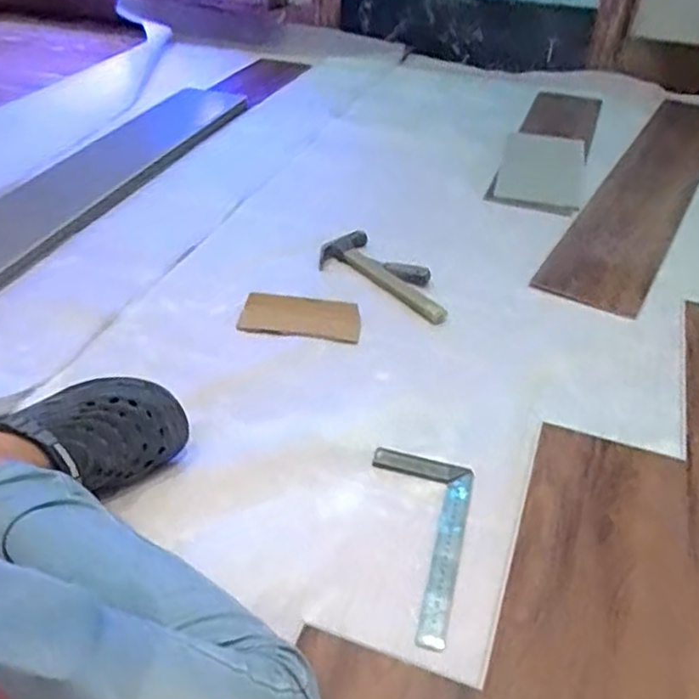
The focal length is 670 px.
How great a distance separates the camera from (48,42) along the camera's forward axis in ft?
7.15

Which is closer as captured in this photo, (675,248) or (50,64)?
(675,248)

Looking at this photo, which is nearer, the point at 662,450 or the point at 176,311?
the point at 662,450

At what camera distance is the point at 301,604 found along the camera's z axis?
2.251 ft

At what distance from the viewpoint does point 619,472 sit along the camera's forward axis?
0.84 m

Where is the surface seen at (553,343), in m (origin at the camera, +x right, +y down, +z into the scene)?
(0.304, -0.007, 1.027)

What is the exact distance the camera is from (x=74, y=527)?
591mm

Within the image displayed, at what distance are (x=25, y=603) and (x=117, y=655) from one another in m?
0.07

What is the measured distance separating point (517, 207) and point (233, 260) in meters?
0.58

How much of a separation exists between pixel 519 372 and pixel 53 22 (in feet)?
7.15

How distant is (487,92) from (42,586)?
67.11 inches

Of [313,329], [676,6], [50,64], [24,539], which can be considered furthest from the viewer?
[50,64]

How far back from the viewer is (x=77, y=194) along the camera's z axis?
4.593 feet

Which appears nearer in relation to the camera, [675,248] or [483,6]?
[675,248]

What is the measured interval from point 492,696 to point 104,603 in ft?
1.21

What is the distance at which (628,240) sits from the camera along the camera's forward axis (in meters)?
1.26

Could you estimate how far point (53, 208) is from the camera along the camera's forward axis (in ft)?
4.48

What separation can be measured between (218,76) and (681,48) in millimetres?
1220

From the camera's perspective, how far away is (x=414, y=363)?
0.98 m

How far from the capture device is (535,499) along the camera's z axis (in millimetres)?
803

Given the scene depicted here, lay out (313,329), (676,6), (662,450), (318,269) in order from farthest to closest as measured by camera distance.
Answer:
(676,6)
(318,269)
(313,329)
(662,450)

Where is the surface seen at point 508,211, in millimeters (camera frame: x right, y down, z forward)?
(310, -267, 1356)

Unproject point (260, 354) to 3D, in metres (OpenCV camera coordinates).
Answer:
(-0.135, 0.009, 1.013)
